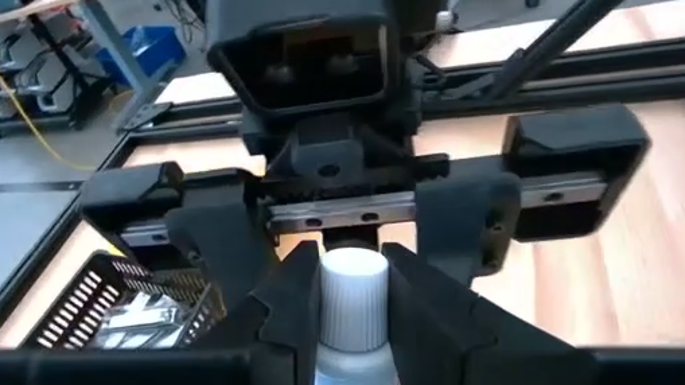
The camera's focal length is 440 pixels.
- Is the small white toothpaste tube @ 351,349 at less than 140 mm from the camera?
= Yes
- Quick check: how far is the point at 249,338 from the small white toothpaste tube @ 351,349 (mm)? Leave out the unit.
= 35
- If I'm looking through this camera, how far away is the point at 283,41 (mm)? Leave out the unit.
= 105
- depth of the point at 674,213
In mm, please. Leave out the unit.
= 340
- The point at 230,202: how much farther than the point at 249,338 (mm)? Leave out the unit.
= 68
